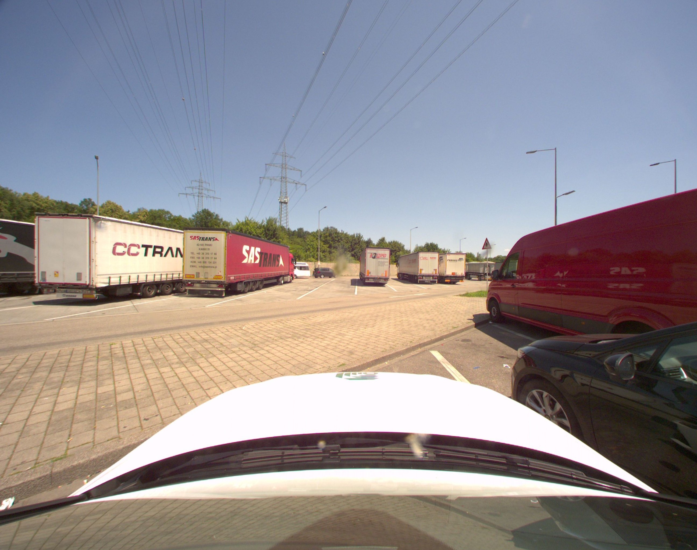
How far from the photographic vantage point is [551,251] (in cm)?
554

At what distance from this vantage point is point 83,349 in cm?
466

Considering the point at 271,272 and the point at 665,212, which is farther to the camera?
the point at 271,272

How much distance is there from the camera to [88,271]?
1138cm

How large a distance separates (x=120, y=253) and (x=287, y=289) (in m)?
11.2

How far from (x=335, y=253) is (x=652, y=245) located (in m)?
51.4

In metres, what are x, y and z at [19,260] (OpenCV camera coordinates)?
(-17.87, -0.70, 13.94)

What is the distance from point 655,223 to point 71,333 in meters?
12.0

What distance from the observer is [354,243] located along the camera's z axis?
59.9 meters

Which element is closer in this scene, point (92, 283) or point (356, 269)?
point (92, 283)

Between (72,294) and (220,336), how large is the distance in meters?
11.4

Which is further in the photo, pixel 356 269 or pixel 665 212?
pixel 356 269

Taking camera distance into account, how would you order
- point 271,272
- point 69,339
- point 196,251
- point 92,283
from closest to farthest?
1. point 69,339
2. point 92,283
3. point 196,251
4. point 271,272

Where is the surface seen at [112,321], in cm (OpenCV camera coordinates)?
(-791, 155, 857)

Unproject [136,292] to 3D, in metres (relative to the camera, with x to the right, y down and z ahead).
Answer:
(-11.68, 1.02, 14.06)

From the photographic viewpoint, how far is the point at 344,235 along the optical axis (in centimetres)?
5914

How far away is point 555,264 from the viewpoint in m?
5.34

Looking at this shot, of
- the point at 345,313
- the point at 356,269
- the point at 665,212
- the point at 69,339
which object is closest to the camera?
the point at 665,212

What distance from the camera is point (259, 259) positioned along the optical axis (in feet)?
66.0

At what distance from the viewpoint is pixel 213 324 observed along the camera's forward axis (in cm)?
754

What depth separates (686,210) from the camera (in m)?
3.17

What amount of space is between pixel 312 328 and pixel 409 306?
523cm

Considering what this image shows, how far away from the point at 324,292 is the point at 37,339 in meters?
14.7
